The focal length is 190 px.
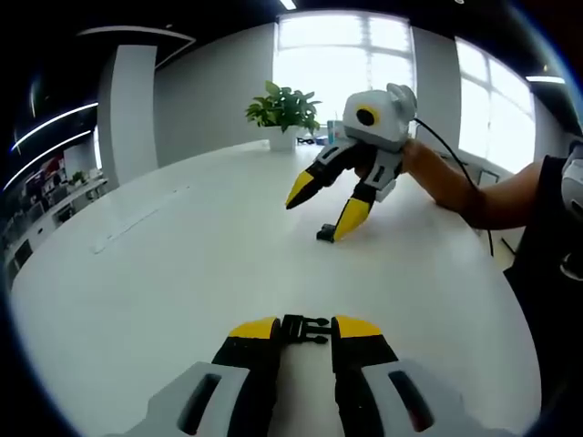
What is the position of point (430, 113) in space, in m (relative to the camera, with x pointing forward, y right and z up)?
(1.582, 1.524, 1.377)

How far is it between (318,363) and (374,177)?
190 mm

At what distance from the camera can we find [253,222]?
0.26 meters

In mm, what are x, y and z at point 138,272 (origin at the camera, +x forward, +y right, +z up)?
(159, -185, -48)

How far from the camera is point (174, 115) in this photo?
199.1 cm

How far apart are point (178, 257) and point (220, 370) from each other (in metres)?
0.17

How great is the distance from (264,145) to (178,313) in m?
1.25

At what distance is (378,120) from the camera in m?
0.18

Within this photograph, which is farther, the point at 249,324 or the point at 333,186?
the point at 333,186

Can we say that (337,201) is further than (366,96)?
Yes

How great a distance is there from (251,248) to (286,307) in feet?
0.28

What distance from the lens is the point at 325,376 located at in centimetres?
9.3

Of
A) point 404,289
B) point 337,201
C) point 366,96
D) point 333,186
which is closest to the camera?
point 404,289

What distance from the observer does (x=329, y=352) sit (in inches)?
4.23

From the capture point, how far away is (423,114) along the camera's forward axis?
5.326ft

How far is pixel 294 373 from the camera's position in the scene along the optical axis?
0.10 metres

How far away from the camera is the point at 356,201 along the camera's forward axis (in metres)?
0.20

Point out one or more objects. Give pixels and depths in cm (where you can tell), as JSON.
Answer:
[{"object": "potted plant", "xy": [284, 109], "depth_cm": 76.0}, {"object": "white table", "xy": [163, 273], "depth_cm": 16.4}, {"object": "black cable", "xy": [455, 158]}]
